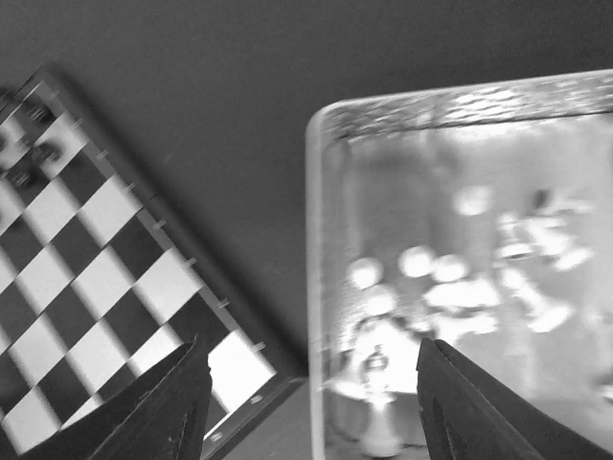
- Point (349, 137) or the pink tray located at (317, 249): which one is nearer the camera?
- The pink tray located at (317, 249)
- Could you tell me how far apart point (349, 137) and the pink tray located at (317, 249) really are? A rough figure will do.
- 0.08 meters
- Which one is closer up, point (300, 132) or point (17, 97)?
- Point (300, 132)
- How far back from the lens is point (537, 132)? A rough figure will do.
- 0.20 meters
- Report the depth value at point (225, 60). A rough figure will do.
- 0.25 meters
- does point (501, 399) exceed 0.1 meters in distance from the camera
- No
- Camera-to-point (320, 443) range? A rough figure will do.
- 0.16 meters
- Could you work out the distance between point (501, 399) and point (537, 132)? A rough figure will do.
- 0.18 meters
